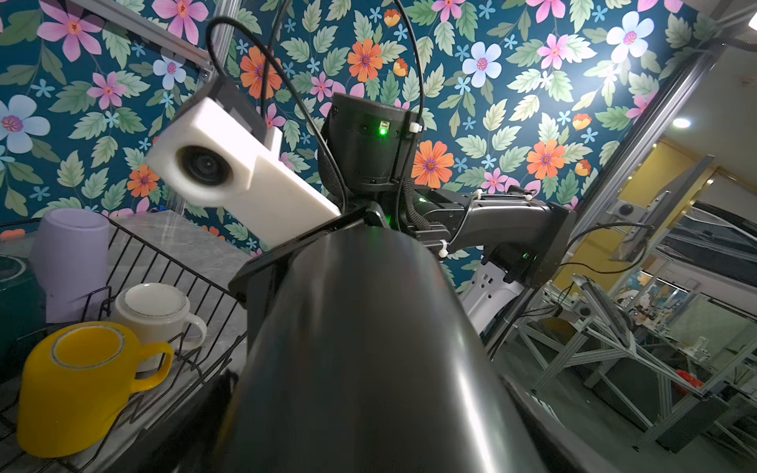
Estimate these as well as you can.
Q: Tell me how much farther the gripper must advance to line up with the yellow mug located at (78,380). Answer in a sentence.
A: Looking down the gripper's axis, the fingertips are behind the yellow mug located at (78,380) by 9.9 cm.
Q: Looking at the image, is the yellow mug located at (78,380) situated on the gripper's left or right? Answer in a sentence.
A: Relative to my fingers, the yellow mug located at (78,380) is on my left.
